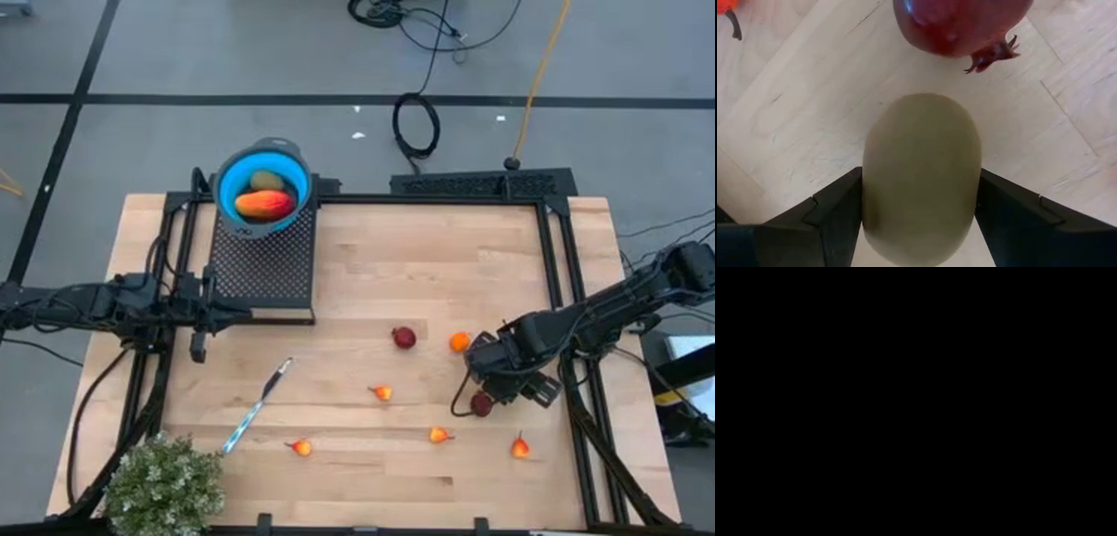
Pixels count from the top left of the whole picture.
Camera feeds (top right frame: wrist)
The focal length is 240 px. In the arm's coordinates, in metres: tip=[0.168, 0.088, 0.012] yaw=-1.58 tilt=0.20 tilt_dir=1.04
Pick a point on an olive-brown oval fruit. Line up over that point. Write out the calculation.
Olive-brown oval fruit: pixel (920, 174)
Going straight down, the gripper lands at: (914, 176)
Error right in the image ≈ 0.004 m
Error up in the image ≈ 0.012 m
Image right, in the arm's axes = (cos(yaw), sin(yaw)) = (cos(-1.58), sin(-1.58)) = (-0.009, -1.000)
Image up, in the arm's axes = (-sin(yaw), cos(yaw)) = (1.000, -0.009)
Move = error right × image right + error up × image up = 0.004 × (-0.009, -1.000) + 0.012 × (1.000, -0.009) = (0.012, -0.004) m
New position = tip + move = (0.168, 0.088) + (0.012, -0.004) = (0.180, 0.084) m
Distance to move = √(0.012² + (-0.004)²) = 0.013 m
Already lined up (within 0.02 m)? 0.013 < 0.02, so yes
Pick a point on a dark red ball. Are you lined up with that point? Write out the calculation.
Dark red ball: pixel (961, 26)
Going straight down, the gripper lands at: (914, 176)
Error right in the image ≈ 0.013 m
Error up in the image ≈ 0.059 m
Image right, in the arm's axes = (cos(yaw), sin(yaw)) = (cos(-1.58), sin(-1.58)) = (-0.009, -1.000)
Image up, in the arm's axes = (-sin(yaw), cos(yaw)) = (1.000, -0.009)
Move = error right × image right + error up × image up = 0.013 × (-0.009, -1.000) + 0.059 × (1.000, -0.009) = (0.059, -0.014) m
New position = tip + move = (0.168, 0.088) + (0.059, -0.014) = (0.227, 0.074) m
Distance to move = √(0.059² + (-0.014)²) = 0.061 m
Lined up (within 0.02 m)? 0.061 ≥ 0.02, so no
